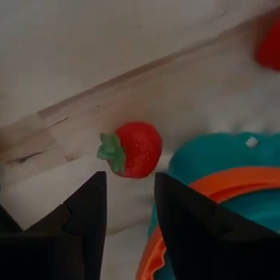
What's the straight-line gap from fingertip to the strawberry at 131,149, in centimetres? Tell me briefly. About 5.2 cm from the strawberry at 131,149.
